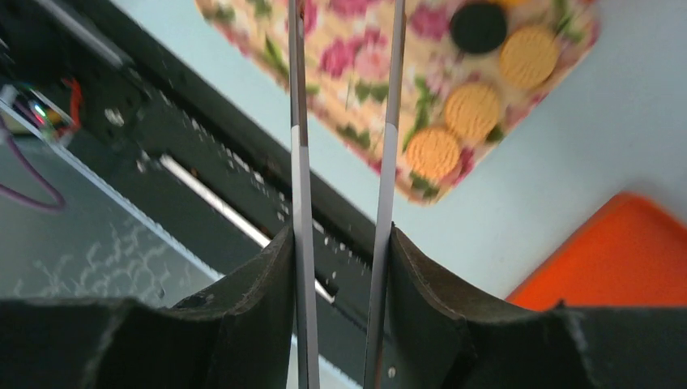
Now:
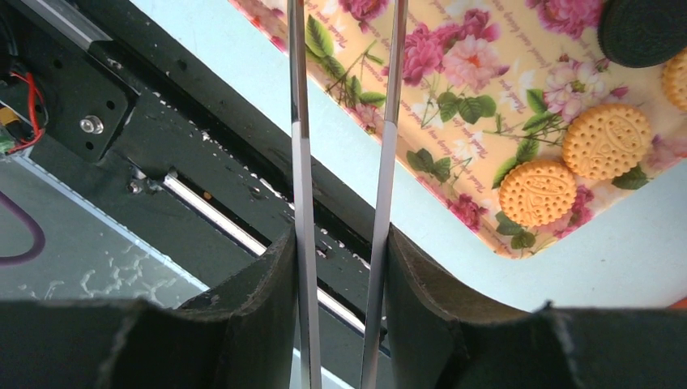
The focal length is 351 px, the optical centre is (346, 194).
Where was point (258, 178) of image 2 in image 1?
[232, 156]
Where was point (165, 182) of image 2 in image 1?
[163, 161]
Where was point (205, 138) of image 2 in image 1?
[195, 127]
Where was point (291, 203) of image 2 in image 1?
[256, 174]
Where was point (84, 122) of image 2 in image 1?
[110, 115]
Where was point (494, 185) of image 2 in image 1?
[403, 150]
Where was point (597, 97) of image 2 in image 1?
[461, 80]
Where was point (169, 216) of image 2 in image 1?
[164, 189]
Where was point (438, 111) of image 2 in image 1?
[356, 96]
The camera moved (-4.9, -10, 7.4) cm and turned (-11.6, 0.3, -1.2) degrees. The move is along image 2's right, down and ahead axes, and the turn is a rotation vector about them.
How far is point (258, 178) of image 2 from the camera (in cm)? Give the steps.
Same point in image 1: (232, 156)
Lens distortion: small
Corrected for the turn = (232, 156) rotated by (11.6, -0.3, 1.2) degrees = (226, 79)
Shift in y = 79 - 178 = -99 px
Pixels from centre = 79 - 194 = -115 px
Depth = (focal length · move down - pixels from centre · move ahead) / shift = (351 · (-10) - (-115) · 7.4) / (-99) = (-3510 - (-851)) / (-99) = -2659 / (-99) = 26.9 cm
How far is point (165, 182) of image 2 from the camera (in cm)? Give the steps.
Same point in image 1: (163, 161)
Lens distortion: small
Corrected for the turn = (163, 161) rotated by (11.6, -0.3, 1.2) degrees = (154, 83)
Shift in y = 83 - 182 = -99 px
Pixels from centre = 83 - 194 = -111 px
Depth = (focal length · move down - pixels from centre · move ahead) / shift = (351 · (-10) - (-111) · 7.4) / (-99) = (-3510 - (-821.4)) / (-99) = -2688.6 / (-99) = 27.2 cm
